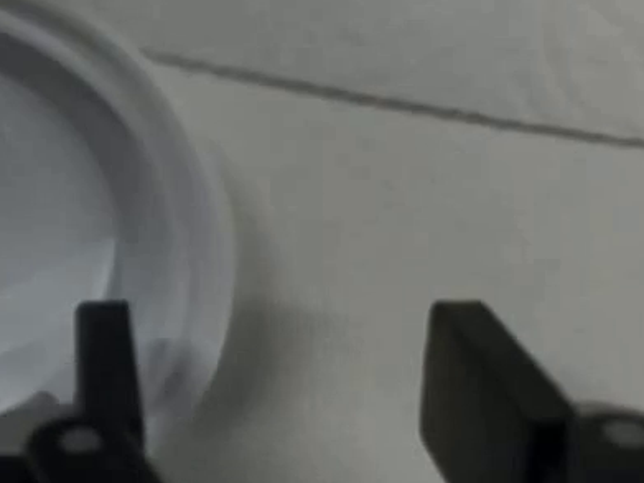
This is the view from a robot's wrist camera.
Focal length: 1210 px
### How far into the scene is pixel column 340, row 145, counting from the camera? Reply in plain English.
From the lens, pixel column 340, row 145 is about 18.3 cm away.

### Distance of pixel column 407, row 168 from camera < 40 cm? Write 1 for yes and 0 for no.
1

### In terms of depth, which comes first from the camera: pixel column 437, row 419 or pixel column 292, row 412? Reply in plain English.
Between pixel column 437, row 419 and pixel column 292, row 412, the lens is nearest to pixel column 437, row 419.

### For this image, determine the depth of pixel column 182, row 101. Reply in plain English.
Along the camera's viewing axis, pixel column 182, row 101 is 17.9 cm out.

### distance from camera to pixel column 359, row 33? Reply in plain English.
The camera is separated from pixel column 359, row 33 by 17.6 cm.

### What's the spatial distance between pixel column 182, row 101 and pixel column 340, row 145? Reply in plain English.
A string stretched from pixel column 182, row 101 to pixel column 340, row 145 would measure 2.4 cm.

### Estimate the distance from the camera to pixel column 292, row 292. Reply in plain English.
From where the picture was taken, pixel column 292, row 292 is about 19.1 cm away.

